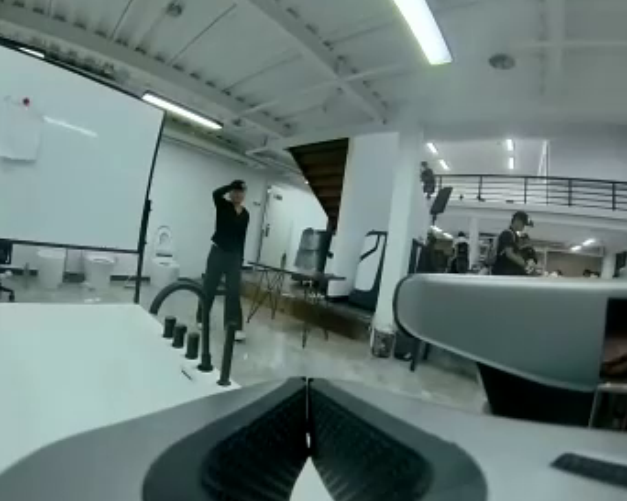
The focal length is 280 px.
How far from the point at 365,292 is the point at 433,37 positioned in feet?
9.888

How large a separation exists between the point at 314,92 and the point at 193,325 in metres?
3.180

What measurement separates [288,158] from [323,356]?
4017 mm

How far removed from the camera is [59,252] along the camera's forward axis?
120.68 inches

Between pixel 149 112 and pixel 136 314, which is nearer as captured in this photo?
pixel 136 314

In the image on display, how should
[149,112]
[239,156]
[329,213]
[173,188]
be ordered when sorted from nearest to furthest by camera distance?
[149,112]
[173,188]
[239,156]
[329,213]

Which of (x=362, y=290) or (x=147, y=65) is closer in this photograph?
(x=147, y=65)

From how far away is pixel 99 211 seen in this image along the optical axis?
1.294 metres

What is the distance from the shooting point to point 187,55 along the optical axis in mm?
2594

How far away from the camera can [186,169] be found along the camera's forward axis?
15.554ft

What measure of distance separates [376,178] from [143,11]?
348.6 centimetres

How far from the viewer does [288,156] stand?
536.9 centimetres

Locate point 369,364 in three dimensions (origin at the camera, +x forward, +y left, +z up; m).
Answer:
(2.658, -0.562, -1.141)

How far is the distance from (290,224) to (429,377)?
4.168 meters

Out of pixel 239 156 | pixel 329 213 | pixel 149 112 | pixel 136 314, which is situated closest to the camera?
pixel 136 314

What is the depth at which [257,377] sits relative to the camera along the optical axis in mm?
2097

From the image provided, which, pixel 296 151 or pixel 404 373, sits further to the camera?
pixel 296 151

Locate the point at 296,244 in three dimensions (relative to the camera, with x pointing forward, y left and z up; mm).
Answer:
(5976, 377, 118)

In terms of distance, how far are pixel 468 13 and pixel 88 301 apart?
4.818 metres

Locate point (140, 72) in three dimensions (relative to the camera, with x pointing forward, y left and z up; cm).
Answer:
(258.6, 203.8, 210.3)

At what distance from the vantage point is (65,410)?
0.495 m

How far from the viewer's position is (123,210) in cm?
141.1

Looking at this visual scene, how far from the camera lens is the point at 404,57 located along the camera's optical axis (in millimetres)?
2310
